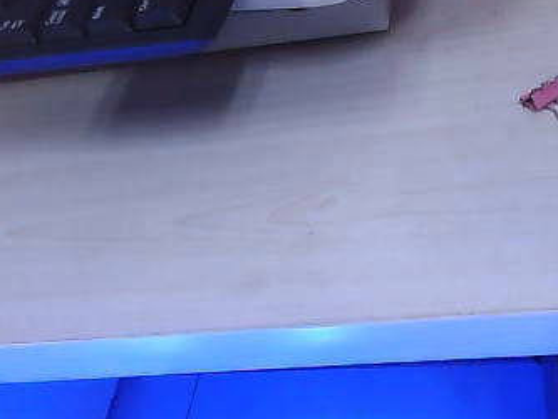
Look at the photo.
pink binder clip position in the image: (543, 94)
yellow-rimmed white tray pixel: not in frame
